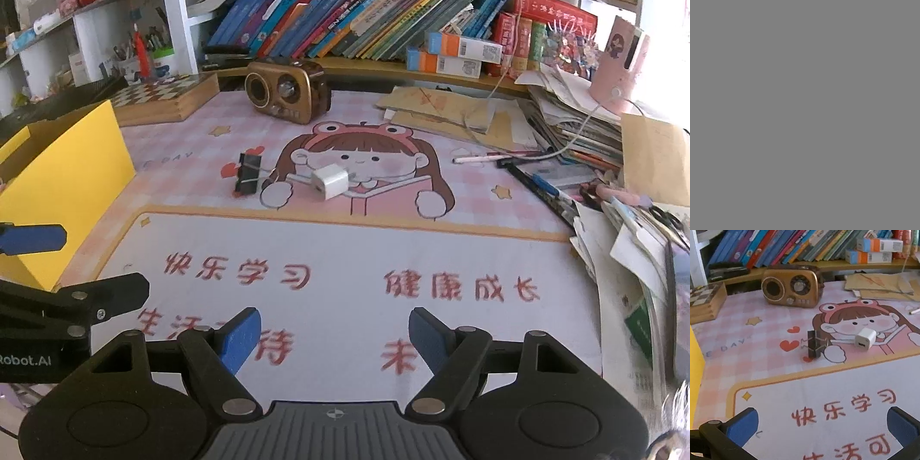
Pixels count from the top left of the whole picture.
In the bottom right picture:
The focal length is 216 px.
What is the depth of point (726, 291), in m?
0.548
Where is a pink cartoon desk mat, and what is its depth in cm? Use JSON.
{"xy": [828, 389], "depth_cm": 28.7}
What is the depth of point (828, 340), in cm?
37.2
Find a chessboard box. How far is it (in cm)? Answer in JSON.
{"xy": [696, 300], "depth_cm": 44.4}
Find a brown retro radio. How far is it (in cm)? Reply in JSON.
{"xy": [790, 285], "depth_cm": 43.8}
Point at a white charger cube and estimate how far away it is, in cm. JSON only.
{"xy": [865, 337], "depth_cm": 33.3}
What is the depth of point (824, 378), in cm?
30.3
